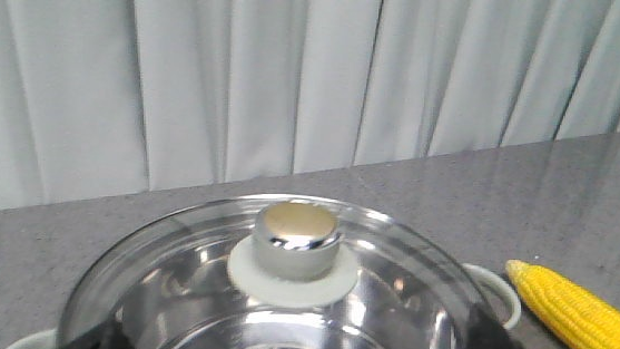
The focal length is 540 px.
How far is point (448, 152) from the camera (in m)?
0.840
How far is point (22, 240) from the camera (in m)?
0.561
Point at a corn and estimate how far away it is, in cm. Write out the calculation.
Pixel: (606, 339)
Edges: (570, 347), (607, 303)
Apparent span = √((607 - 570)² + (347 - 303)²) = 57 px
Real span ≈ 5.0 cm
Depth = focal length · real span / apparent span = 540 · 5.0 / 57 = 47.4 cm
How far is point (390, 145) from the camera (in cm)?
78.8
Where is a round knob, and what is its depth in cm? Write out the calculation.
Pixel: (296, 236)
Edges: (254, 241), (338, 241)
Apparent span = 338 - 254 = 84 px
Real span ≈ 4.2 cm
Depth = focal length · real span / apparent span = 540 · 4.2 / 84 = 27.0 cm
